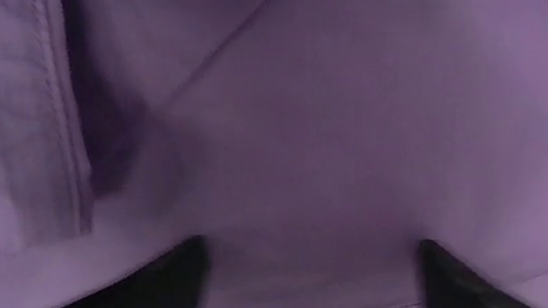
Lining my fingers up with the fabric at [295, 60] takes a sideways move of 0.1 in left.
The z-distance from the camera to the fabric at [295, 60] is 5.0 in.
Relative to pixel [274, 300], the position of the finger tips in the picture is higher.
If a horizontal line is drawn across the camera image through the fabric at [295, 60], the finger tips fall below it.
